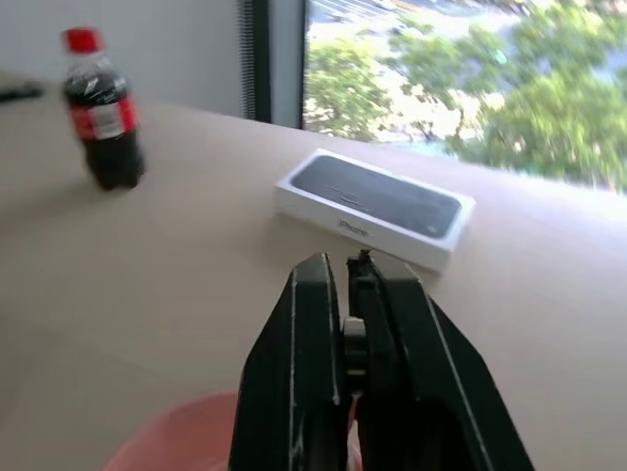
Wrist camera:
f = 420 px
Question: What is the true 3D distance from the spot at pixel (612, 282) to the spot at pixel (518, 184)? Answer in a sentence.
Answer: The real-world distance between the spot at pixel (612, 282) and the spot at pixel (518, 184) is approximately 0.152 meters.

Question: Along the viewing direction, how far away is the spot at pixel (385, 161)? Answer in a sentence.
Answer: Seen from the camera, the spot at pixel (385, 161) lies at a depth of 0.509 meters.

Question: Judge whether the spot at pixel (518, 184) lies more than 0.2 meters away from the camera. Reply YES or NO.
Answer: YES

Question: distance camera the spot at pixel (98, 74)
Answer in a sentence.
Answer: The distance from the camera to the spot at pixel (98, 74) comes out to 0.381 meters.

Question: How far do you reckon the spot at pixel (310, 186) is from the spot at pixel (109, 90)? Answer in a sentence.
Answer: Going straight from the spot at pixel (310, 186) to the spot at pixel (109, 90) covers 0.211 meters.

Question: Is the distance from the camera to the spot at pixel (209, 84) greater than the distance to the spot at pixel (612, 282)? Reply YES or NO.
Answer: YES

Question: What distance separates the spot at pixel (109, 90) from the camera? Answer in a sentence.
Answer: Seen from the camera, the spot at pixel (109, 90) lies at a depth of 0.384 meters.

